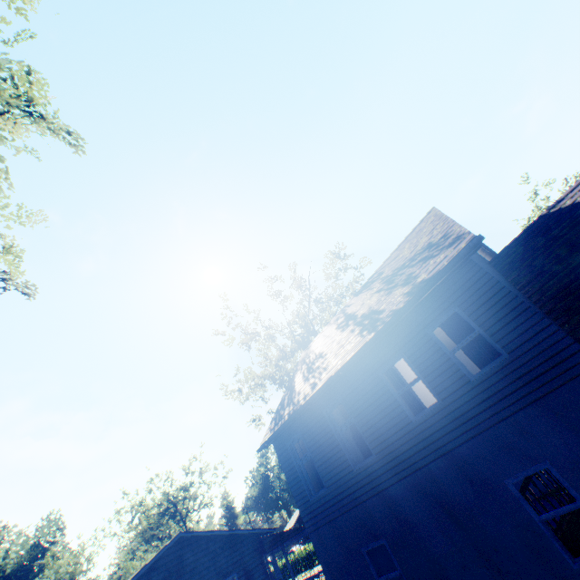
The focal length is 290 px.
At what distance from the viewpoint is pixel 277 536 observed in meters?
20.1

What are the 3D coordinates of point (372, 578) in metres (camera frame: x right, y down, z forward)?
(2.42, 8.43, 8.47)

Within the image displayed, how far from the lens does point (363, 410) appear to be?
9250 mm

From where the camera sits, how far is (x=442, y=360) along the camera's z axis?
7.71 m

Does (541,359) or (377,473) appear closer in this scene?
(541,359)

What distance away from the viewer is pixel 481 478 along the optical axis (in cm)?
683

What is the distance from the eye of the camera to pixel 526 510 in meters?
6.21

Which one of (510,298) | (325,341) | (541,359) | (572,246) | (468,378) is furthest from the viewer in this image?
(325,341)

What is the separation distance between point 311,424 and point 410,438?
379 cm

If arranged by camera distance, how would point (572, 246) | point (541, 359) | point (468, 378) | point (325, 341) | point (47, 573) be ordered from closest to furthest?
point (541, 359)
point (468, 378)
point (572, 246)
point (325, 341)
point (47, 573)

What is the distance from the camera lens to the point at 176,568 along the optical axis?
1658cm

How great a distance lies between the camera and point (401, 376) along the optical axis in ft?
28.9

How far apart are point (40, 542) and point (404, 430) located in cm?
11527

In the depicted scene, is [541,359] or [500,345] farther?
[500,345]

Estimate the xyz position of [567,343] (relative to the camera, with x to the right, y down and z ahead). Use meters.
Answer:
(5.75, 1.12, 6.01)

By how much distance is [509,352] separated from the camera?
6.69m

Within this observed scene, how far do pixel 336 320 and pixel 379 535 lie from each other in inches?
361

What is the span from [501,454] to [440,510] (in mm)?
2247

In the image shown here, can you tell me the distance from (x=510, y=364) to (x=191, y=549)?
20.9 meters

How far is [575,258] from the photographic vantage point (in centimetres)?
777

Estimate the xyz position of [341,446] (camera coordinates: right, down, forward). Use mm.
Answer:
(1713, 5231, 9703)

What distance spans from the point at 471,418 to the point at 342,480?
15.9ft

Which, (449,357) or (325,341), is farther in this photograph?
(325,341)
